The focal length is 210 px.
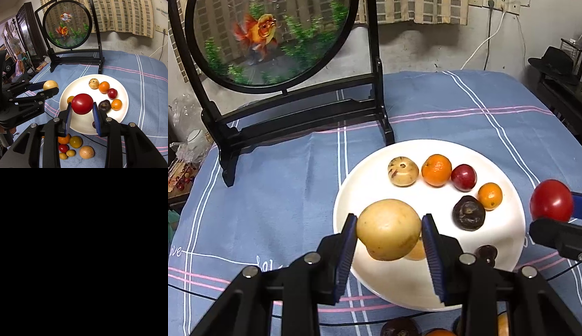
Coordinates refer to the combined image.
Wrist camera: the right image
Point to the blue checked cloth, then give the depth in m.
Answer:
(268, 194), 0.329 m

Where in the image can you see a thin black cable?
(199,293)

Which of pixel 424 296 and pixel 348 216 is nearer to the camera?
pixel 348 216

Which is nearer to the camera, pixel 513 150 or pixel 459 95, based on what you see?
pixel 513 150

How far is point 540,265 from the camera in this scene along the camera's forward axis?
200 millimetres

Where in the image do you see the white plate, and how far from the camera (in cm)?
(354,187), 29.7 cm

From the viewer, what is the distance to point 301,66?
12.37 inches

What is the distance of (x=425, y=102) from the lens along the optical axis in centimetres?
44.2

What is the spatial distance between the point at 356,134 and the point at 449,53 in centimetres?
84.1

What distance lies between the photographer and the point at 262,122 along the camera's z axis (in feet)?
1.241

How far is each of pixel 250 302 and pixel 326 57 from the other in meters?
0.348

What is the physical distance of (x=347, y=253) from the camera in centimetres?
9.2

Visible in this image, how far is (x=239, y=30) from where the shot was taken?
231 millimetres

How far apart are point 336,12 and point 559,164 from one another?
1.565ft

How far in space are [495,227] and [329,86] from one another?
350 millimetres

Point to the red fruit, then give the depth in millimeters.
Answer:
(552,200), 87 millimeters

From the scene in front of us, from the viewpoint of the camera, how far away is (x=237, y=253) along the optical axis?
0.258m

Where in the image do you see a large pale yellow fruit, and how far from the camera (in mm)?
[388,229], 104 mm

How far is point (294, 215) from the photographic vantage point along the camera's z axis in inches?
11.76

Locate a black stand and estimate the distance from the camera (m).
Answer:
[376,84], 0.359 m

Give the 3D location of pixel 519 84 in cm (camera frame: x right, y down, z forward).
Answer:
(44.0, -25.6, 49.9)

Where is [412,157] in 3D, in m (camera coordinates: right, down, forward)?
(0.059, -0.017, 0.330)

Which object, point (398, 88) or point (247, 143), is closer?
point (247, 143)
